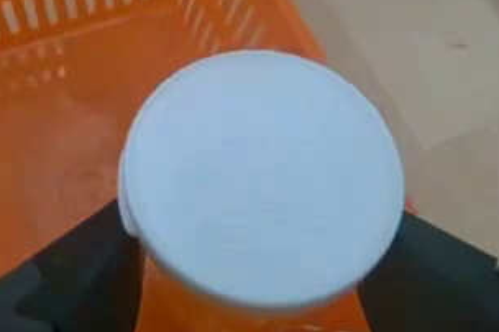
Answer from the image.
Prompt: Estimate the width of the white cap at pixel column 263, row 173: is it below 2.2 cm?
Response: No.

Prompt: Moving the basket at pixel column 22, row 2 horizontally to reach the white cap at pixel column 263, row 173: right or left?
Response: right

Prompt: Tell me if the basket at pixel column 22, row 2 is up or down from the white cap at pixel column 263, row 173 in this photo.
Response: up

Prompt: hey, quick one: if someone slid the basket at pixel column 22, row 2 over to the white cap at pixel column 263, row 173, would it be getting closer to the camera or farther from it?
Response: closer

